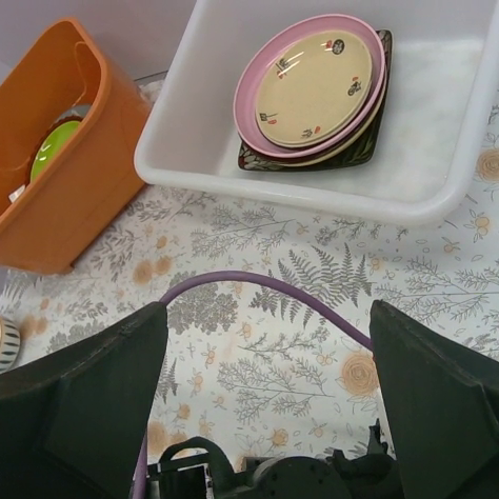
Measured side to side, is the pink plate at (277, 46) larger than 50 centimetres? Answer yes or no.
no
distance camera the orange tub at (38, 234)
About 60.9 centimetres.
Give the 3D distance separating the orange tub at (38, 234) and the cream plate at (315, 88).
They're about 44.7 centimetres apart.
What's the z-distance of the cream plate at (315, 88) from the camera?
Somewhere near 49.9 centimetres.
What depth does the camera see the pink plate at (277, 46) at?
Close to 54.6 centimetres.
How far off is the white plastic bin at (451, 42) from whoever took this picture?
I'd say 49.4 centimetres.
